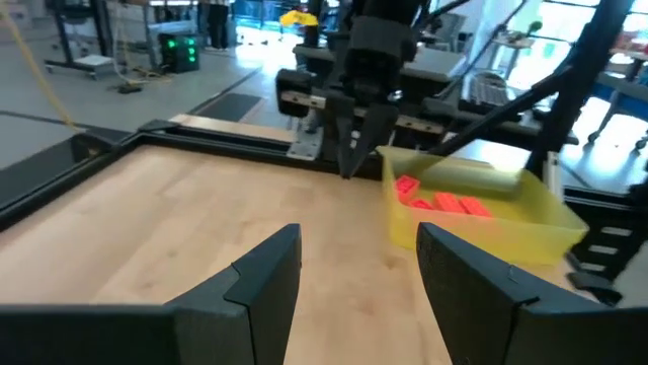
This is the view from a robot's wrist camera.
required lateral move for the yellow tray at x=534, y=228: right
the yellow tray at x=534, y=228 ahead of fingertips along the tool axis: 10.8 inches
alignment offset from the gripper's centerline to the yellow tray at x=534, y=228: 9.9 inches to the right, 5.4 inches down
